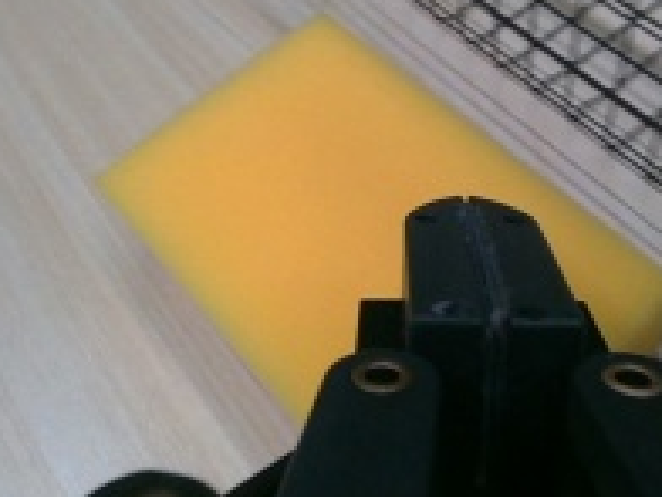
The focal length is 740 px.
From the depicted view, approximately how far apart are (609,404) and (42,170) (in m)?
0.188

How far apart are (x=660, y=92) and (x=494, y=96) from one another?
1.72 inches

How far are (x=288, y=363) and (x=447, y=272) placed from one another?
5.9 cm

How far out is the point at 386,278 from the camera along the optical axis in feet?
0.464

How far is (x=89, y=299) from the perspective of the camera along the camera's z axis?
191mm

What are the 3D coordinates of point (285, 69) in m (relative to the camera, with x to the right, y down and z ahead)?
(-0.011, -0.042, 0.173)

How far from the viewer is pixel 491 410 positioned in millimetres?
77

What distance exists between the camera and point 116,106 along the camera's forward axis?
22.3 cm

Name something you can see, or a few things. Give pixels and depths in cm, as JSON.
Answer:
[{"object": "flat yellow sponge", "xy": [352, 204], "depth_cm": 15.1}]

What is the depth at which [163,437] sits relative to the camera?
0.554 ft

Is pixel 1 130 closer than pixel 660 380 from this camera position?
No

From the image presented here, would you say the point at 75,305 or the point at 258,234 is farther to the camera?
the point at 75,305

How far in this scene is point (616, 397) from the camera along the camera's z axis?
0.067 meters

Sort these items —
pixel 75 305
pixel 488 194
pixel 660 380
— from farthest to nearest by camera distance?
1. pixel 75 305
2. pixel 488 194
3. pixel 660 380

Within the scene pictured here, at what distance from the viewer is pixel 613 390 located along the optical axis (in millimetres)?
68

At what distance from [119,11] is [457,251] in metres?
0.192

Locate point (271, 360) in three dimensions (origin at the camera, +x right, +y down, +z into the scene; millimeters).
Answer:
(-11, 21, 139)

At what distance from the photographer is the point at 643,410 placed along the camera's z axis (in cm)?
6.5
